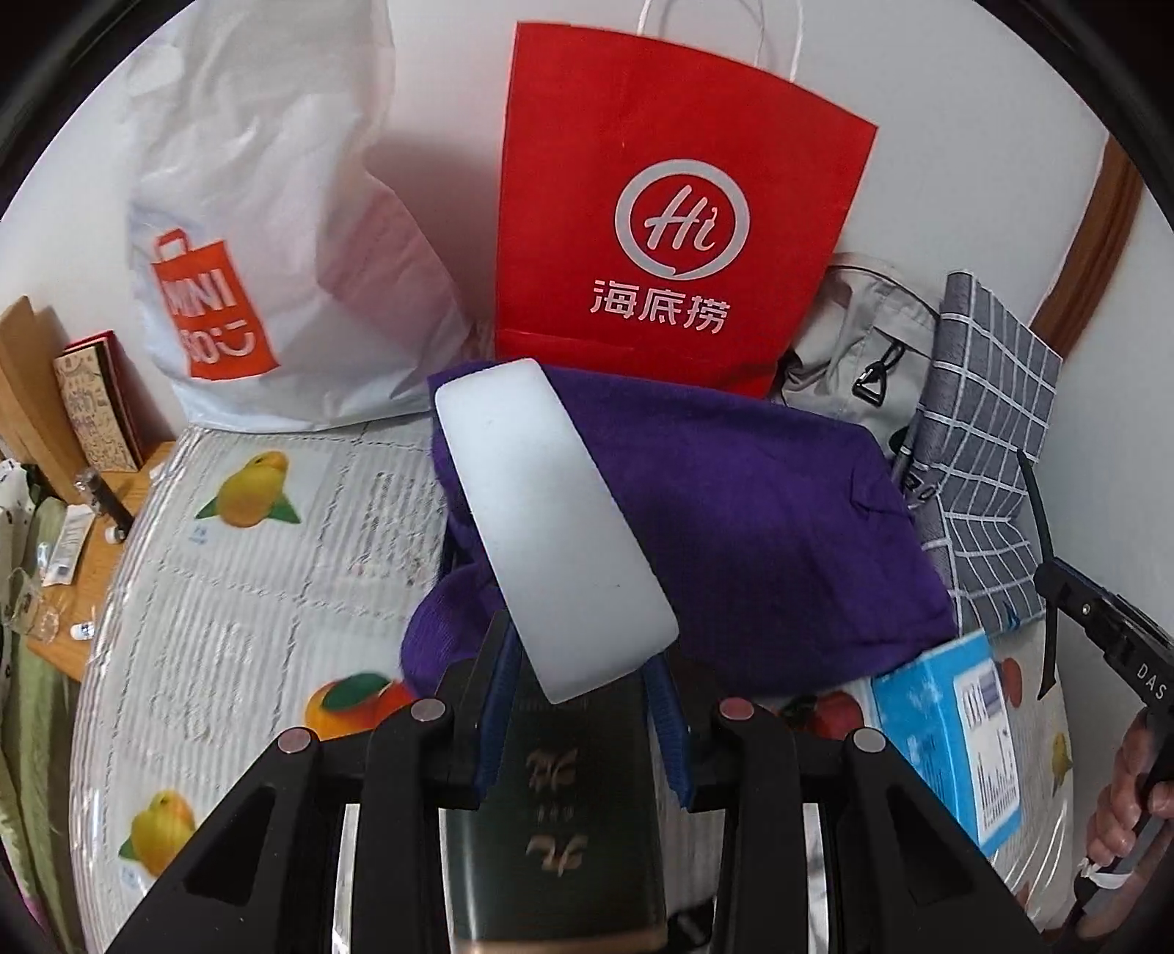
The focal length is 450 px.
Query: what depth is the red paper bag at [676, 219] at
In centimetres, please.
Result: 23.1 cm from the camera.
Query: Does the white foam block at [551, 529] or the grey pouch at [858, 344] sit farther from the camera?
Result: It's the grey pouch.
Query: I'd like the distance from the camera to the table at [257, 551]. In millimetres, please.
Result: Roughly 229 mm.
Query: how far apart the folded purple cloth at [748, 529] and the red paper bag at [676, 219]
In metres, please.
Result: Approximately 0.209 m.
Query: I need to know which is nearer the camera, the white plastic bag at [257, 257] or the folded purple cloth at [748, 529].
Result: the white plastic bag
